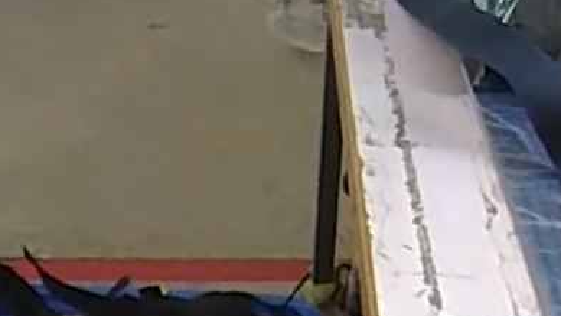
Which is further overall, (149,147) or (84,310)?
(149,147)

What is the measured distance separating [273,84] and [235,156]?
154mm

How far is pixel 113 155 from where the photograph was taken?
197.3 cm

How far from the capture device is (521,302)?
488 mm

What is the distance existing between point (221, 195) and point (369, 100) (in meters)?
1.08

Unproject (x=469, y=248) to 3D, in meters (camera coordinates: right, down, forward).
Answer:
(0.107, 0.051, 0.515)

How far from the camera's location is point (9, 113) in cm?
213.8

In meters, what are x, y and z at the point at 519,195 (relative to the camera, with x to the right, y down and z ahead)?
(0.146, 0.023, 0.551)

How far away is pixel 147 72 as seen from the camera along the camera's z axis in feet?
6.62

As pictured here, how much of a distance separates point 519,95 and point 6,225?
1184mm

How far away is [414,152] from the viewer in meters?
0.58

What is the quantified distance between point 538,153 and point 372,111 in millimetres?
113

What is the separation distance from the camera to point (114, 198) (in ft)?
6.21

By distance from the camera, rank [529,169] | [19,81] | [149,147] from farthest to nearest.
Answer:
[19,81] > [149,147] > [529,169]

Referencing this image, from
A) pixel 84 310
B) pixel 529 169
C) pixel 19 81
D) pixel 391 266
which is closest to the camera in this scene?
pixel 391 266

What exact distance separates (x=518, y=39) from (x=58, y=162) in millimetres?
1554

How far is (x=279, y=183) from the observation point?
156.5cm

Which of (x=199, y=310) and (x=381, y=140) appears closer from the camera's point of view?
(x=381, y=140)

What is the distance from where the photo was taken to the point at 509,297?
48.9 centimetres

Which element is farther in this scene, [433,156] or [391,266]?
[433,156]

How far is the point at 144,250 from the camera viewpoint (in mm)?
1501

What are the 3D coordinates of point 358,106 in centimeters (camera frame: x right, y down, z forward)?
(5.3, -3.6, 61.6)

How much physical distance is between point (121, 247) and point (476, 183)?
1004 mm
